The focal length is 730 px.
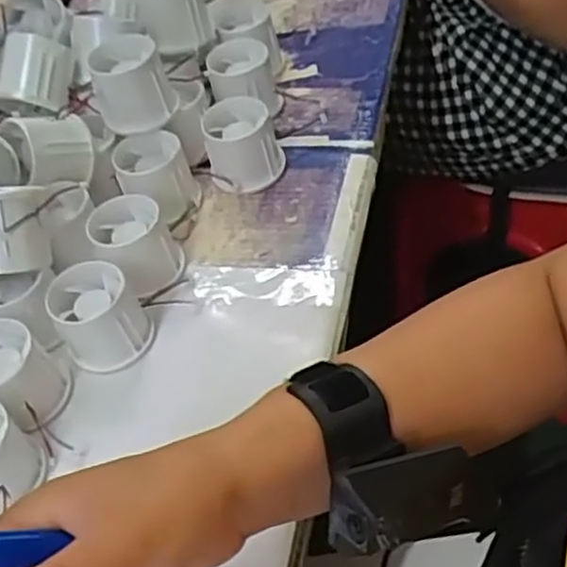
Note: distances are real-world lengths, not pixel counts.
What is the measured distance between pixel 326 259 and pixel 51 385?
19.9 centimetres

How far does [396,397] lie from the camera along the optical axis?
0.336m

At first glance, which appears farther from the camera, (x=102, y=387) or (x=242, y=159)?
(x=242, y=159)

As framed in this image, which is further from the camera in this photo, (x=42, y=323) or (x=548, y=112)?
(x=548, y=112)

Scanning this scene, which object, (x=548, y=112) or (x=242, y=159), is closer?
(x=242, y=159)

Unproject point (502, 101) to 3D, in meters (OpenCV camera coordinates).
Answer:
(0.236, -0.195, 0.801)

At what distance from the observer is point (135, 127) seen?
556 mm

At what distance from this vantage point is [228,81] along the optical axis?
60.2 centimetres

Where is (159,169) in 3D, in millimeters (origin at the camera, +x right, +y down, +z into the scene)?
(-88, -81, 533)

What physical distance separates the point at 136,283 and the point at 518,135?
1.640ft

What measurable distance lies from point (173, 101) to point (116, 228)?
0.366 ft

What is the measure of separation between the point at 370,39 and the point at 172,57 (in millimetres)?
185

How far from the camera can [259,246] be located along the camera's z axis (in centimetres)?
53.4

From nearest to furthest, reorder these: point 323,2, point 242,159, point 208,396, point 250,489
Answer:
1. point 250,489
2. point 208,396
3. point 242,159
4. point 323,2

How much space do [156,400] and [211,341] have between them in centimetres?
5.3

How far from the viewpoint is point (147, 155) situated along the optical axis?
22.19 inches

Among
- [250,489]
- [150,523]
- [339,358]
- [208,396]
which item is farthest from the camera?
[208,396]

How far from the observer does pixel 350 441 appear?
0.317 meters

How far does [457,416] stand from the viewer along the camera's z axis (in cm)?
34.8

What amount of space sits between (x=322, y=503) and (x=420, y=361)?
0.081 metres

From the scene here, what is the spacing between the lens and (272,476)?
0.977 ft

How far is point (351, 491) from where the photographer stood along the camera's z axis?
28.5cm

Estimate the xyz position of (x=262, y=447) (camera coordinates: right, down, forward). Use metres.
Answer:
(-0.008, 0.067, 0.297)
